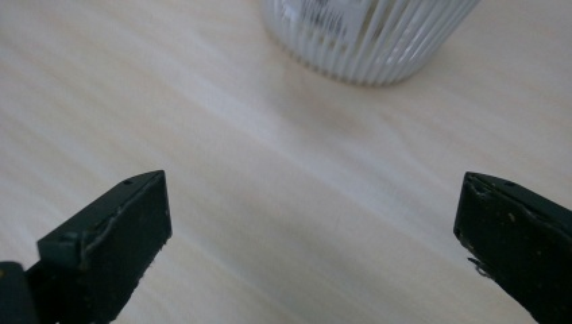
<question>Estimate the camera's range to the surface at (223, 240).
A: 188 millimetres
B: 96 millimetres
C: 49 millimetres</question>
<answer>A: 188 millimetres</answer>
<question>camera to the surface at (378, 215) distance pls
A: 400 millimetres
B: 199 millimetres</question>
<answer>B: 199 millimetres</answer>
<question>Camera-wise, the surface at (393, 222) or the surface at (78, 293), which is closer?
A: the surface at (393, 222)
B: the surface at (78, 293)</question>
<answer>B: the surface at (78, 293)</answer>
